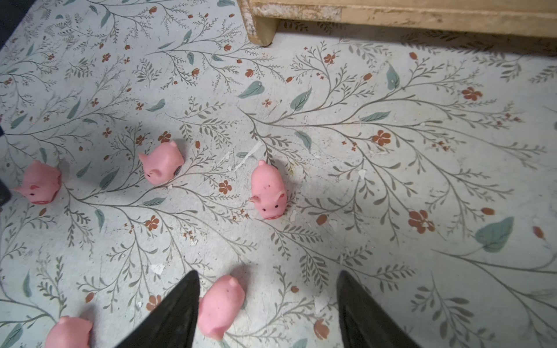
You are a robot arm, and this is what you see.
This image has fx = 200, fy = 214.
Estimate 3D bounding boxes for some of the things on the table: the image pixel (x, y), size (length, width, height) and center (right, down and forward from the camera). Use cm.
1. pink pig toy: [268, 191]; [4.7, 2.9, 2.7]; [-0.8, 1.5, 18.3] cm
2. pink pig toy: [162, 165]; [4.2, 3.0, 2.6]; [-12.2, -0.9, 20.9] cm

